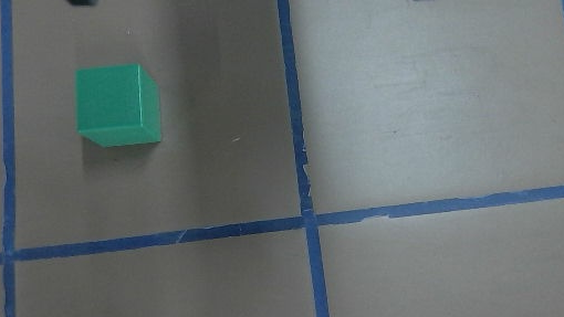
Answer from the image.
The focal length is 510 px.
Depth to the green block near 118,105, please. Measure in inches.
14.9 inches
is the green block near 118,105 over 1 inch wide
yes
